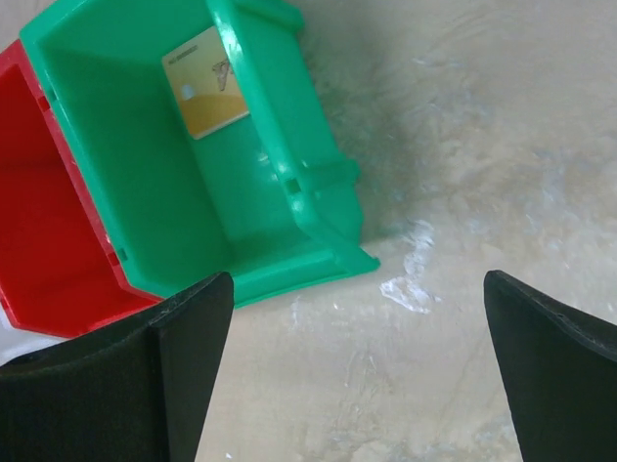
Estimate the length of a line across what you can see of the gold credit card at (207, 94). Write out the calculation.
Real span ≈ 5.5 cm
Edges: (187, 42), (220, 127)
Span in pixels = sqrt((220 - 187)^2 + (127 - 42)^2) = 91 px
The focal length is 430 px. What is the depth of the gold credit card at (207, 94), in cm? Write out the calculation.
Depth = focal length * real span / span in pixels = 430 * 5.5 / 91 = 26.0 cm
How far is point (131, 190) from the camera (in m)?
0.232
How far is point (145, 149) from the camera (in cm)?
24.8
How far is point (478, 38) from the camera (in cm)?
21.4
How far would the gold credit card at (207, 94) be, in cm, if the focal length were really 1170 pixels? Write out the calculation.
Depth = focal length * real span / span in pixels = 1170 * 5.5 / 91 = 70.7 cm
